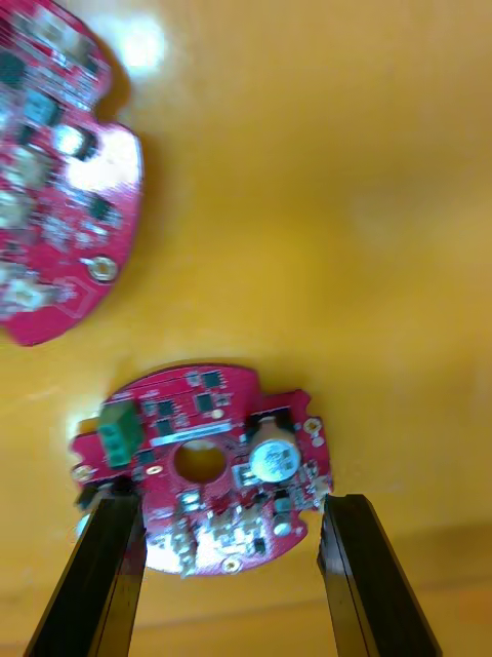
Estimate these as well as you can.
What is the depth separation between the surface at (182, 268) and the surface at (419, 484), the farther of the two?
About 45 mm.
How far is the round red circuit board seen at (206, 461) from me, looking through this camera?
About 153 mm.
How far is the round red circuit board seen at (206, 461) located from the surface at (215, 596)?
About 88 mm.
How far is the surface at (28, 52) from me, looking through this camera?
About 88 mm.
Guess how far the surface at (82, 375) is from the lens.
About 134 mm.
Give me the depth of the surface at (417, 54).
About 101 mm.
